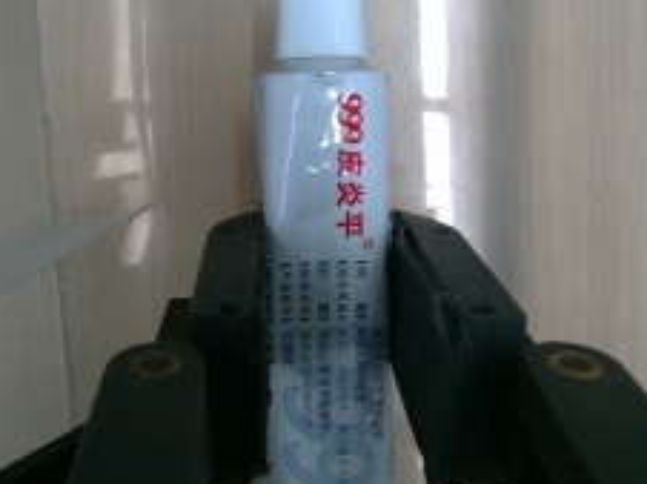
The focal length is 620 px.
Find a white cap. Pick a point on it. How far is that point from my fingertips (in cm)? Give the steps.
Where the fingertips would meet: pixel (325, 262), depth ≈ 11.2 cm
White cap: pixel (322, 18), depth ≈ 8.5 cm
Forward = object depth − fingertip depth = 8.5 − 11.2 = -2.7 cm
Right of the fingertips ≈ -0.3 cm
Down from the fingertips ≈ -3.5 cm
Distance = √(forward² + right² + down²) = √((-2.7)² + (-0.3)² + (-3.5)²) = 4.4 cm
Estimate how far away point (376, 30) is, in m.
0.122
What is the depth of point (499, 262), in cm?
12.8
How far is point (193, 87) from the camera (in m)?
0.124
